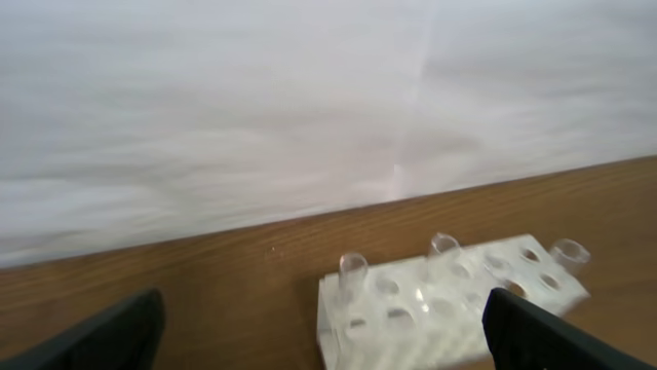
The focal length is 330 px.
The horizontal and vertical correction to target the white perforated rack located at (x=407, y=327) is 5cm to the right and 11cm down.
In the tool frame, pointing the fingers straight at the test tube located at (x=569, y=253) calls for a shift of 27cm to the right and 16cm down.
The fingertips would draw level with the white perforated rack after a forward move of 8cm.
